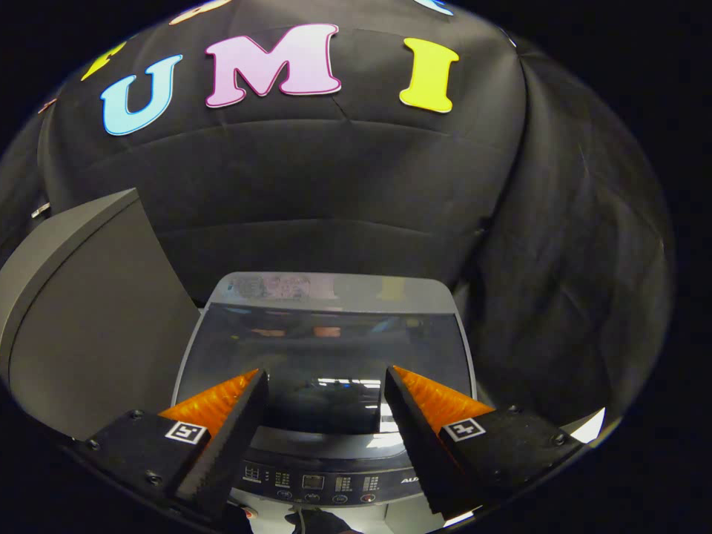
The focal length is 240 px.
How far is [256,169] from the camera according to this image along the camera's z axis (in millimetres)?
578

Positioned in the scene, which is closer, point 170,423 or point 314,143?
point 170,423

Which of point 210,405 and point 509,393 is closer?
point 210,405

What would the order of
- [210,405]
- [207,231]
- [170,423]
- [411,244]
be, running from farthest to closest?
[411,244], [207,231], [210,405], [170,423]

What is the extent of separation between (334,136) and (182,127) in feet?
1.411

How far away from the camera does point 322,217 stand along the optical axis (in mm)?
718

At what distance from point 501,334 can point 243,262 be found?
0.951m

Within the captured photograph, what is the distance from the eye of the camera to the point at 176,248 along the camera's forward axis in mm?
685

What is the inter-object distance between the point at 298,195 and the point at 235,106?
357 mm

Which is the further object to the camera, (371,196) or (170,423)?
(371,196)

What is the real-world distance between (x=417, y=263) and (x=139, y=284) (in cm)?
85.6

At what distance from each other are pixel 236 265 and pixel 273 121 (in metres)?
0.565

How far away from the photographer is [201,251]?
28.27 inches

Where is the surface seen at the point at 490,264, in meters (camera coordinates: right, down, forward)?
(0.495, -0.016, 0.796)

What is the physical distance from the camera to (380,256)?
2.795ft

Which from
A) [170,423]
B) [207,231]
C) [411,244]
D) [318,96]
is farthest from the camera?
[411,244]

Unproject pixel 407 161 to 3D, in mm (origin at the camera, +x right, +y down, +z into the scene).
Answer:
(154, -345, 625)

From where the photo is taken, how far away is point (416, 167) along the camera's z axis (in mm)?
640

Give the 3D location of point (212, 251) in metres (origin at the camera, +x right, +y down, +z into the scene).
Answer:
(-0.488, -0.065, 0.728)

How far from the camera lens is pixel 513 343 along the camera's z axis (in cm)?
65.5

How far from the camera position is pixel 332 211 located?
0.708 metres

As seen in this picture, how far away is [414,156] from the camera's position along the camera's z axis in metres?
0.615

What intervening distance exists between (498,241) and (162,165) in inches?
44.22
